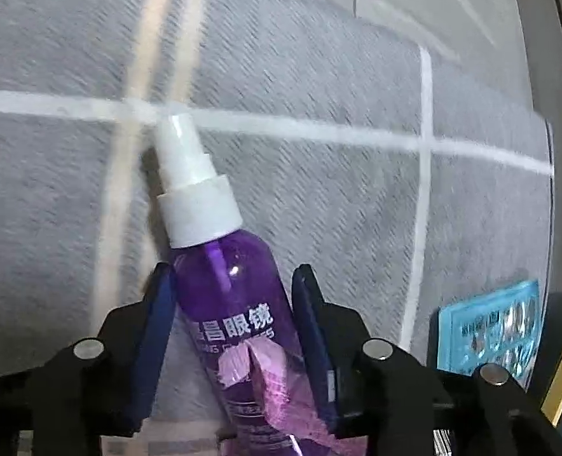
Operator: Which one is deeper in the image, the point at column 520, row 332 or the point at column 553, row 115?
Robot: the point at column 553, row 115
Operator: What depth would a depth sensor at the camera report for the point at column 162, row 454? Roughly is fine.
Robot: 0.13 metres
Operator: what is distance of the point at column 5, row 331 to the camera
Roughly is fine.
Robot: 0.10 metres
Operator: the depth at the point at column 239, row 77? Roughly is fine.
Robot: 0.13 metres
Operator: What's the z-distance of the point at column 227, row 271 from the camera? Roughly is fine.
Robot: 0.11 metres
